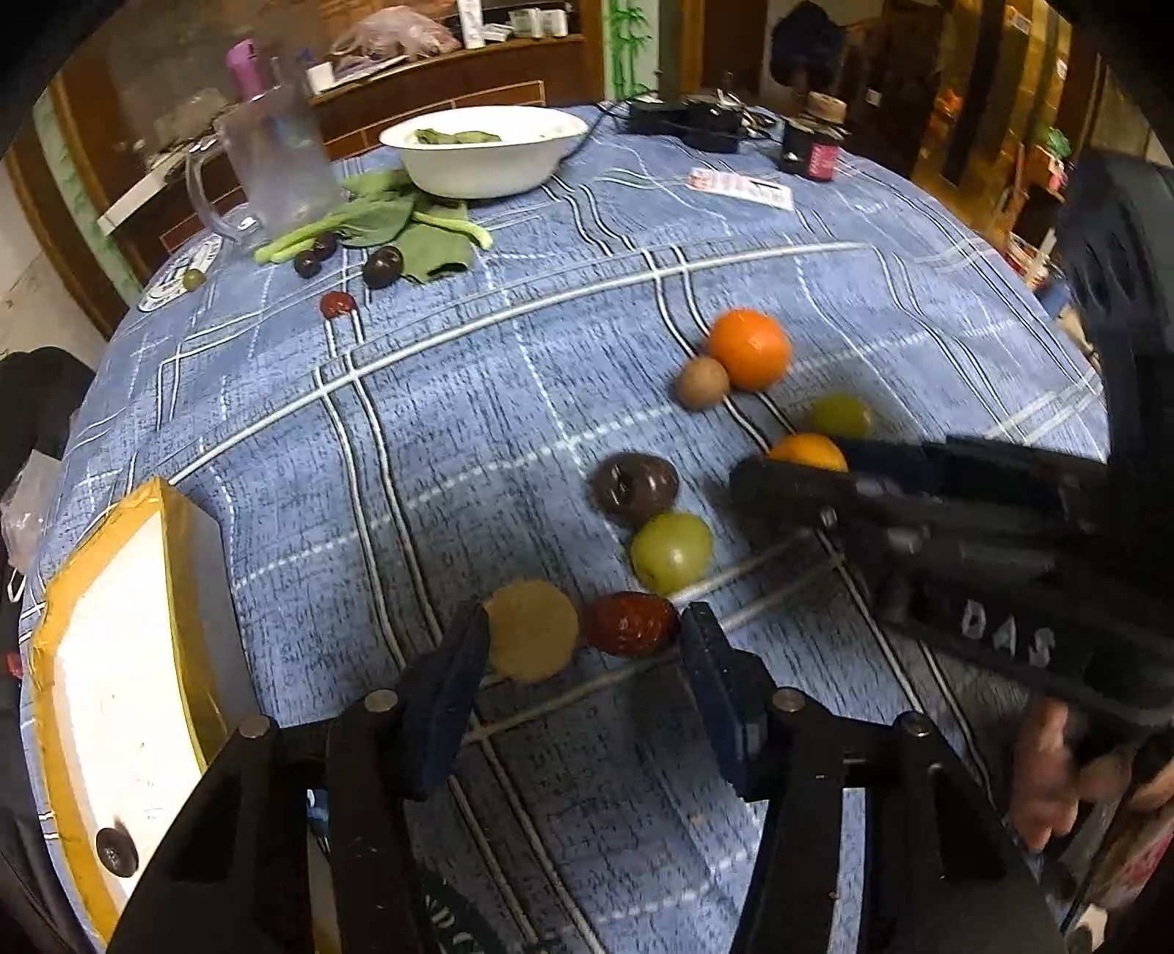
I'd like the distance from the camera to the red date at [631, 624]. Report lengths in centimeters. 12.1
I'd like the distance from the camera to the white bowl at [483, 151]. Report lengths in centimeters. 21.6
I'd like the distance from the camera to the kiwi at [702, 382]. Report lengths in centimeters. 16.3
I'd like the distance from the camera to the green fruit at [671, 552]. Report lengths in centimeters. 12.8
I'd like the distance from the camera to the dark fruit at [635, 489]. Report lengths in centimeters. 14.0
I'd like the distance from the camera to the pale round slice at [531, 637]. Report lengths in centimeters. 11.7
